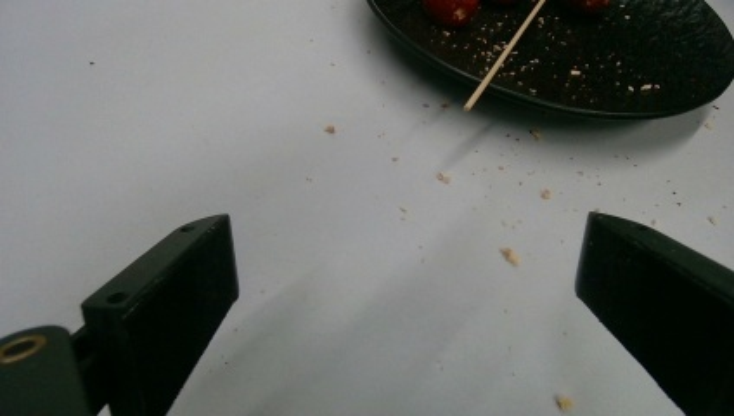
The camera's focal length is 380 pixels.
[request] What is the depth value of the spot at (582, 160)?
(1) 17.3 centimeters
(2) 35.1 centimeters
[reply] (1) 17.3 centimeters
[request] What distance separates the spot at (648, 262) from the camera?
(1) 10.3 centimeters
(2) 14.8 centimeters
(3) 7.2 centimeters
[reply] (3) 7.2 centimeters
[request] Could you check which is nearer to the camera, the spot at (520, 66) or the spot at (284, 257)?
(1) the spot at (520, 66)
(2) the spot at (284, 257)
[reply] (2) the spot at (284, 257)
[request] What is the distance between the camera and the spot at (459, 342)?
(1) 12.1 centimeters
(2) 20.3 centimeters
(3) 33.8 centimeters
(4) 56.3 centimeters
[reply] (1) 12.1 centimeters
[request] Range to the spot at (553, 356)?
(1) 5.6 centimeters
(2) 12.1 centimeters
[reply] (2) 12.1 centimeters
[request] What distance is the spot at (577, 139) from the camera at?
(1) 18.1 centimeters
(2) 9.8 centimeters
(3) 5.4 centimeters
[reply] (1) 18.1 centimeters
